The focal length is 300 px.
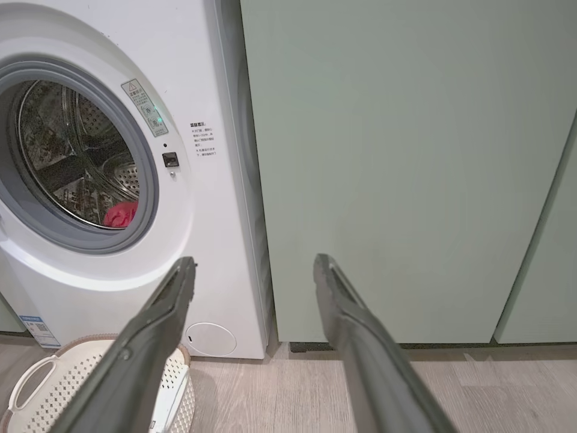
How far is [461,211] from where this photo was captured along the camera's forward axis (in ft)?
1.522

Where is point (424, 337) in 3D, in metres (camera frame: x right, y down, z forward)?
(0.260, 0.234, 0.595)

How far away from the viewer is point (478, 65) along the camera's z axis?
0.371 metres

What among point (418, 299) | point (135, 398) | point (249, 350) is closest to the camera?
point (135, 398)

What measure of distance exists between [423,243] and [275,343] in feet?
1.362

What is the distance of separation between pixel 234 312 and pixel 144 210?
0.849ft

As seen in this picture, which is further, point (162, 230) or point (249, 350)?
point (249, 350)

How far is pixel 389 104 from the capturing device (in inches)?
15.32

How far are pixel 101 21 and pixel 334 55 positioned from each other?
290mm

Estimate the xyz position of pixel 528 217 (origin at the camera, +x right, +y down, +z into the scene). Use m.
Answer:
(0.354, 0.001, 0.469)

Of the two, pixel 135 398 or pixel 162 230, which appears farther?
pixel 162 230

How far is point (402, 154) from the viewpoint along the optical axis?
0.421m

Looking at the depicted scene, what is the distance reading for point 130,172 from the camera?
0.766 meters

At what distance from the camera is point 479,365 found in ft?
2.130

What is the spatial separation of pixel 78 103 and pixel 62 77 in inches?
14.16

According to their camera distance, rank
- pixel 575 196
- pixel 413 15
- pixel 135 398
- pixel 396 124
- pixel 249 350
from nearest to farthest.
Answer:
pixel 135 398, pixel 413 15, pixel 396 124, pixel 575 196, pixel 249 350

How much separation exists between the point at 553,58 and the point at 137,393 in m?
0.515

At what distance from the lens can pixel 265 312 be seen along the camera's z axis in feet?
2.007

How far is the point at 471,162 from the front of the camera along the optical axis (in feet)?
1.405

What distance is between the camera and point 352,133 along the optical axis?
0.406 m

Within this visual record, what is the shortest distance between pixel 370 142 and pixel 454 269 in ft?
0.875

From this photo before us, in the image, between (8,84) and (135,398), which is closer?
(135,398)

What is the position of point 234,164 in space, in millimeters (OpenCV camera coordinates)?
(-80, -76, 424)
